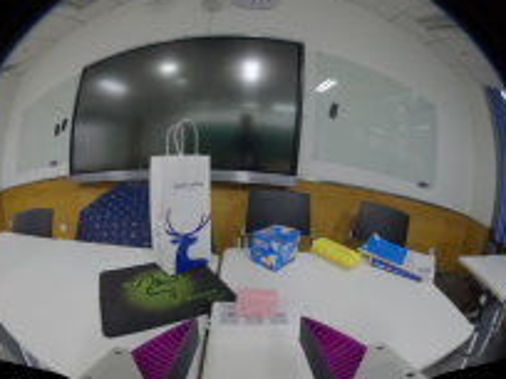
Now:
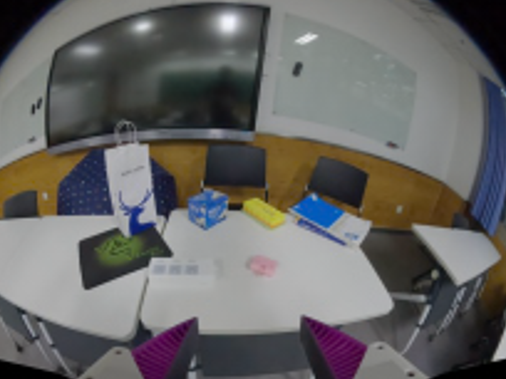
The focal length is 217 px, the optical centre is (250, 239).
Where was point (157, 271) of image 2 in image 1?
[225, 320]
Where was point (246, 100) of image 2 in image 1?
[287, 142]
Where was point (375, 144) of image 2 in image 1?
[408, 186]
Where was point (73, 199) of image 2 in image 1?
[95, 230]
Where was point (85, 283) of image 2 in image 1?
[106, 329]
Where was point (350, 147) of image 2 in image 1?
[387, 191]
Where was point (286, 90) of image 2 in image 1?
[324, 133]
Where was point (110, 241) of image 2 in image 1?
[146, 277]
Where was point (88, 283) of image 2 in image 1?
[110, 330]
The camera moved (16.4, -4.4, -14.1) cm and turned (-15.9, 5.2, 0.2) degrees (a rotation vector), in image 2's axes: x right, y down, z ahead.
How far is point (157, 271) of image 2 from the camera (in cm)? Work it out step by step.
Same point in image 1: (225, 320)
Lens distortion: too large to triangulate
Depth: about 51.3 cm
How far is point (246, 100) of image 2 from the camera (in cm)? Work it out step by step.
Same point in image 1: (287, 142)
Lens distortion: too large to triangulate
Depth: about 129.5 cm
